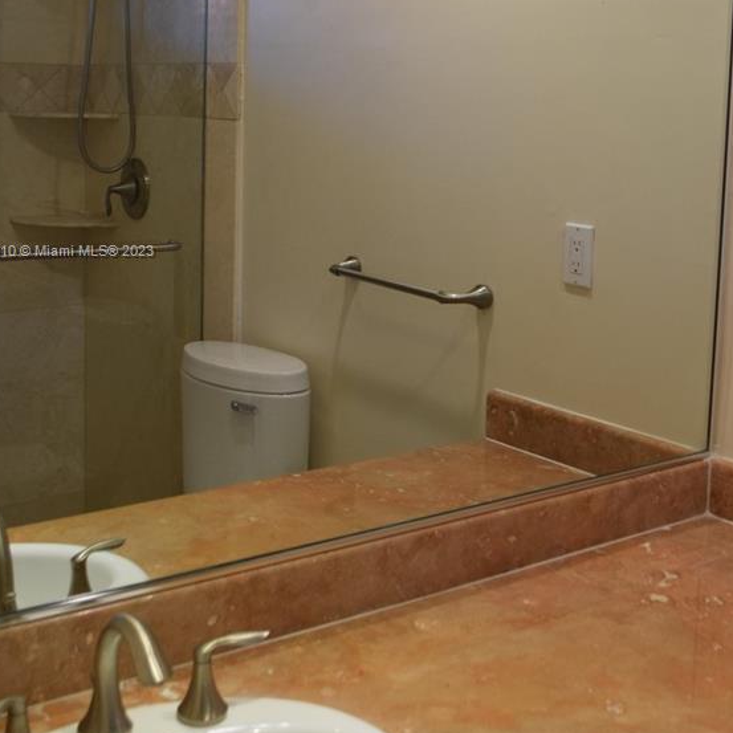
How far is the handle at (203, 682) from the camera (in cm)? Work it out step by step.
Edge pixels: (244, 631), (190, 727)
Physical size ~ 11.9 cm
Size in the image = sqrt((244 - 190)**2 + (727 - 631)**2) = 110 px
Focal length ~ 1190 px
Distance from the camera = focal length * physical size / size in the image = 1190 * 11.9 / 110 = 128.7 cm
